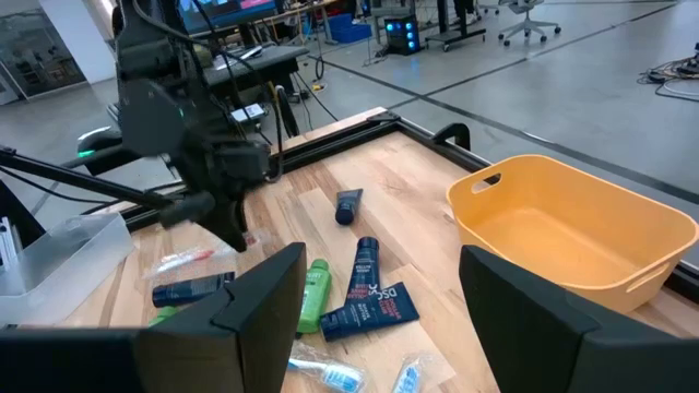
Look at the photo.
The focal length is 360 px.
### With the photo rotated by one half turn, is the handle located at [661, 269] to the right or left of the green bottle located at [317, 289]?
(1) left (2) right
(1)

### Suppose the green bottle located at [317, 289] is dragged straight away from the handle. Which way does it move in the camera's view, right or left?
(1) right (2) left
(2)

